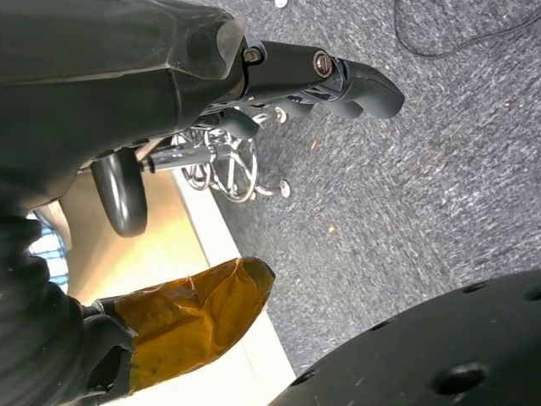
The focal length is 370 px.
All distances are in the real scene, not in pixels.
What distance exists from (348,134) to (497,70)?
214mm

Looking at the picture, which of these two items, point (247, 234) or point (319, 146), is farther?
point (247, 234)

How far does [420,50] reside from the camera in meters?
0.409

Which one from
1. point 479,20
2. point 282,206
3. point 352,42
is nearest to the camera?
point 479,20

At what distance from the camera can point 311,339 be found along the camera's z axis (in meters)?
0.734

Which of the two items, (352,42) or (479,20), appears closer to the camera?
(479,20)

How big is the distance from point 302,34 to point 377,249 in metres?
0.347

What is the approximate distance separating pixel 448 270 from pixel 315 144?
27.5 centimetres

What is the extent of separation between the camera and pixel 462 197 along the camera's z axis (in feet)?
1.335

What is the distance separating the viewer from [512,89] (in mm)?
340

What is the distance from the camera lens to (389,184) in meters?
0.488

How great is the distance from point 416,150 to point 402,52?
11.7cm

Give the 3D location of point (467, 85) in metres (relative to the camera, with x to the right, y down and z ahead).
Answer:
(0.208, -0.125, 0.374)

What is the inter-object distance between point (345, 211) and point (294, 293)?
248 millimetres

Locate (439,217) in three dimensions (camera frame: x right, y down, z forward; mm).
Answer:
(207, 18, 437)

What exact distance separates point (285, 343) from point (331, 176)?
0.445 meters

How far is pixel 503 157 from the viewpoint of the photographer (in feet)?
1.185

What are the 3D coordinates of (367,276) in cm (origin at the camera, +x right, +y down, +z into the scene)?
(15.2, 11.4, 56.3)

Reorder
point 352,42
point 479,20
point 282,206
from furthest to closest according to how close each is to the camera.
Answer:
1. point 282,206
2. point 352,42
3. point 479,20

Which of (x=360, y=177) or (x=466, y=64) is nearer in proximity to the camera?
(x=466, y=64)

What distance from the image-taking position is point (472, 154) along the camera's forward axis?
1.268 ft

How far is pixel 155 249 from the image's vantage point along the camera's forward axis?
762 mm

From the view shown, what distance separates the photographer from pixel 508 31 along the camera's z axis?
331 mm
